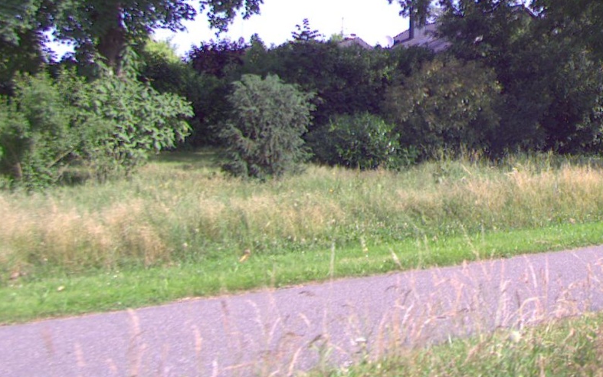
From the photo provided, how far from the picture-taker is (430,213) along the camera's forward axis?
9.92 meters

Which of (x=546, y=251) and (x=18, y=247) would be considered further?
(x=546, y=251)

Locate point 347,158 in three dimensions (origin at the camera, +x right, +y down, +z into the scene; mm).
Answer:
(1102, -658, 17760)

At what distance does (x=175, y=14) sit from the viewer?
2087cm

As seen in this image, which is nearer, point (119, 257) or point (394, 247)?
point (119, 257)

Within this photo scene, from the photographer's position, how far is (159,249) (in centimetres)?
814

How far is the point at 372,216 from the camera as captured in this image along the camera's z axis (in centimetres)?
944

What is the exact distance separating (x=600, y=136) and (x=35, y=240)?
25712 mm

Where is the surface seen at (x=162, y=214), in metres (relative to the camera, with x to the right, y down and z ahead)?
(-1.36, 0.24, 8.25)

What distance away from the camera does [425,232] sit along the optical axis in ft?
30.8

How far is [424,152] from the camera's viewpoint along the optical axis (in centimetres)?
1966

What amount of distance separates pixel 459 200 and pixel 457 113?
30.8 feet

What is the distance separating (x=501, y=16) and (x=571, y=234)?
20.6m

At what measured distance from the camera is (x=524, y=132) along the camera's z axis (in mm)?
21893

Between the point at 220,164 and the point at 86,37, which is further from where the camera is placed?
the point at 86,37

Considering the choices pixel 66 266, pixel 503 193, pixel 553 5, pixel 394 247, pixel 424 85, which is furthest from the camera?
pixel 553 5

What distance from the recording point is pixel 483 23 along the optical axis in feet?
89.4

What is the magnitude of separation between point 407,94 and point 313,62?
842 cm

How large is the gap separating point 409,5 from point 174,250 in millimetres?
23837

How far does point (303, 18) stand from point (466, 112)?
10.4m

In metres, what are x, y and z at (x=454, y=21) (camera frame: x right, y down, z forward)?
(6.09, -6.43, 29.55)

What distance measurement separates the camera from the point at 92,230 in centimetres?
781

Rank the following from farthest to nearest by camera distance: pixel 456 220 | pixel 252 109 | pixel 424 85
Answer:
pixel 424 85
pixel 252 109
pixel 456 220
